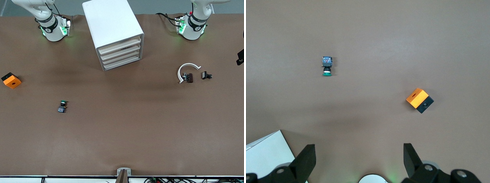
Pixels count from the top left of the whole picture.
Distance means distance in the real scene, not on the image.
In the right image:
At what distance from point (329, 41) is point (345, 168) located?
583mm

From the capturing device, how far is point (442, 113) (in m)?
0.66

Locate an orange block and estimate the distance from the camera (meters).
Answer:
(420, 100), 0.579 meters

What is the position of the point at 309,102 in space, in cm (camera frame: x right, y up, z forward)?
(-25.7, -5.1, 66.5)

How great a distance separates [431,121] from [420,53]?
0.996 feet

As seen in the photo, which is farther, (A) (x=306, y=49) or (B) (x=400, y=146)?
(B) (x=400, y=146)

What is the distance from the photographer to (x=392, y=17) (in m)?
0.61

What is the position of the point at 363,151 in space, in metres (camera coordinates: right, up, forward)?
(-0.021, -0.276, 0.690)

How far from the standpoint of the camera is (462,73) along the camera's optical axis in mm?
632

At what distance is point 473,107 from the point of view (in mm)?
651

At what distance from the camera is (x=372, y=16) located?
61.1 cm

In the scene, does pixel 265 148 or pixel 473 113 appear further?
pixel 473 113

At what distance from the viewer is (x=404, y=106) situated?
0.66 m

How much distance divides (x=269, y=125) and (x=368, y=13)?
0.66 metres

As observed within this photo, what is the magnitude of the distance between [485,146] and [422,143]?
0.946 ft

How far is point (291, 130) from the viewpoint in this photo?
0.68m

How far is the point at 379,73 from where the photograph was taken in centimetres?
64.2

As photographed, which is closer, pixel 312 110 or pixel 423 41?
pixel 423 41
